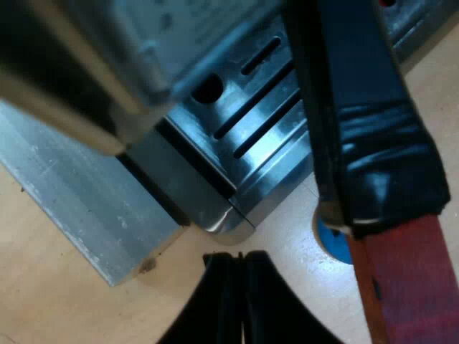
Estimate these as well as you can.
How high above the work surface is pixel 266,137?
2 inches.
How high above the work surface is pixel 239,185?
2 inches.
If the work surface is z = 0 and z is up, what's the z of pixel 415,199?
8 inches.
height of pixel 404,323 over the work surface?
8 inches.
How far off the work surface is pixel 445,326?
8 inches.
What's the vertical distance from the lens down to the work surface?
12 inches.
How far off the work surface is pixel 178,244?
0 inches.
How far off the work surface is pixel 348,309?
0 inches.
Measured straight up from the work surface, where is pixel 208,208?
2 inches.
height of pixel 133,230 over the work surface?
2 inches.
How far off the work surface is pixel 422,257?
8 inches.
